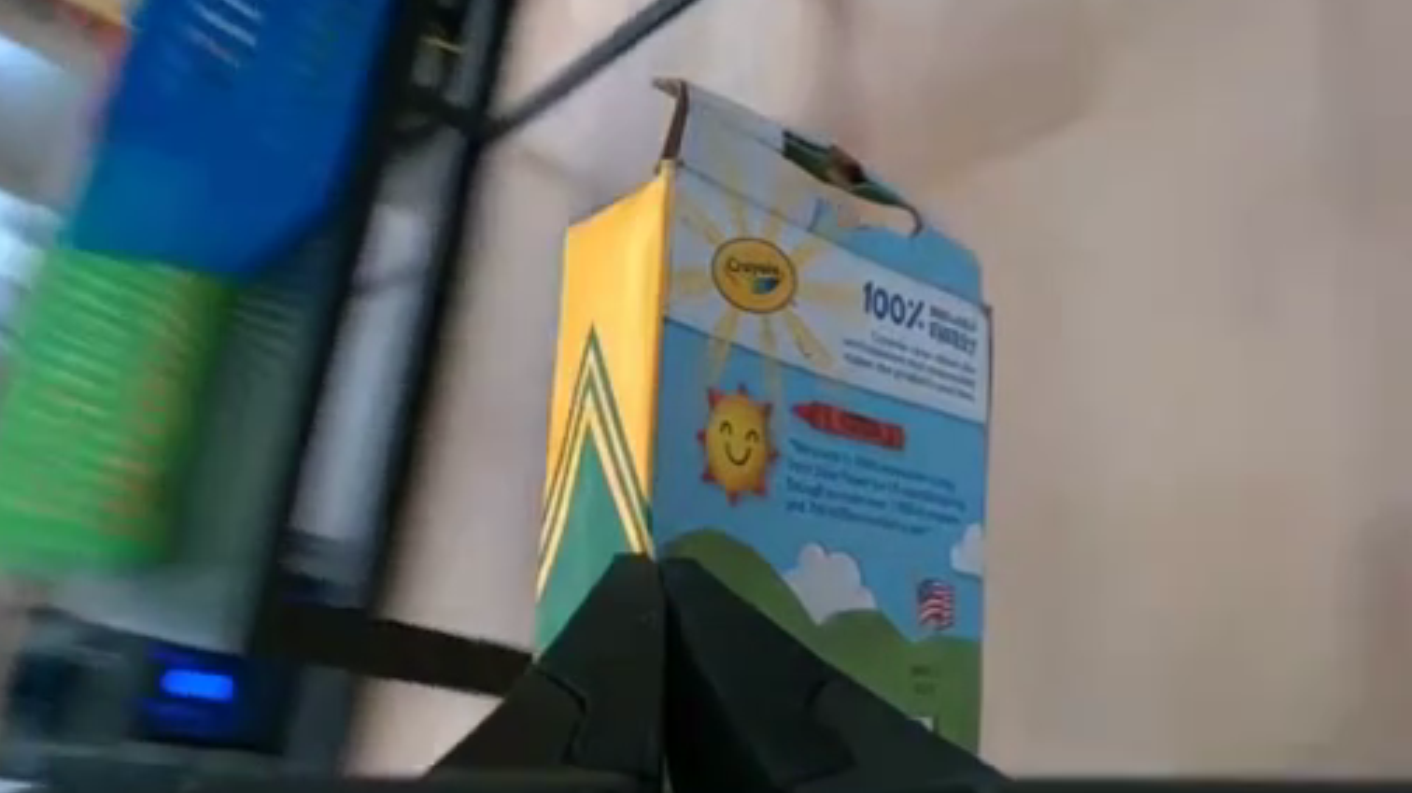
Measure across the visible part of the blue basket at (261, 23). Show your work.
Physical size ~ 5.7 cm
Opposite edges: (129, 55), (360, 131)
Size in pixels = sqrt((360 - 129)**2 + (131 - 55)**2) = 243 px
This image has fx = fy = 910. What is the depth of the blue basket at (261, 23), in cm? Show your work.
Depth = focal length * physical size / size in pixels = 910 * 5.7 / 243 = 21.3 cm
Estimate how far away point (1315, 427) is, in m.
0.169
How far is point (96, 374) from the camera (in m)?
0.294
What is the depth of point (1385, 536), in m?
0.156
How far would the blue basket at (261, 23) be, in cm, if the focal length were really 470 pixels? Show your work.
Depth = focal length * physical size / size in pixels = 470 * 5.7 / 243 = 11.0 cm
